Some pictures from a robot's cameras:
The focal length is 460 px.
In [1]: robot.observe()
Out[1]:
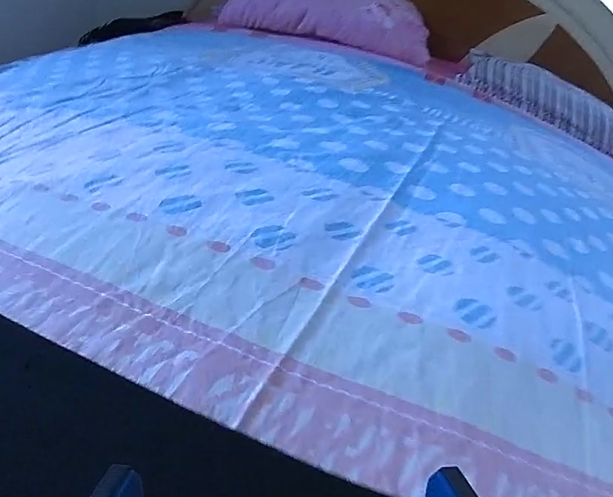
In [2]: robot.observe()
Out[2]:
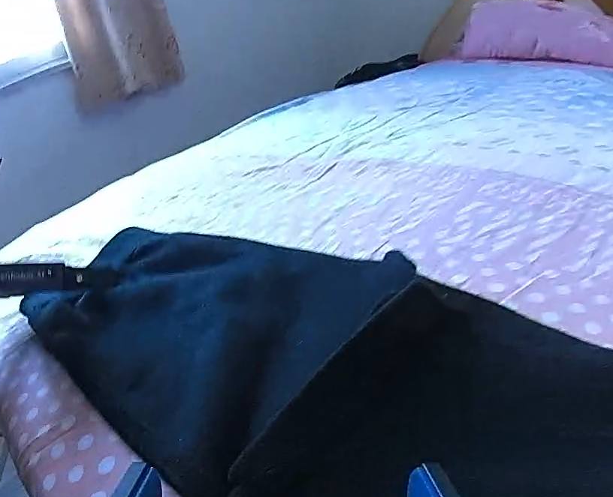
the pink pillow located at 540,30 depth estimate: 115.0 centimetres
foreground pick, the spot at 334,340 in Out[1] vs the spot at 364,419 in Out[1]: The spot at 364,419 in Out[1]
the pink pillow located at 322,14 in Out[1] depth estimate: 111.3 centimetres
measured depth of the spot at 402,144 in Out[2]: 52.6 centimetres
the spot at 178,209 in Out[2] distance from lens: 47.5 centimetres
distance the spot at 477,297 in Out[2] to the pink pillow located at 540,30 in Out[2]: 133.1 centimetres
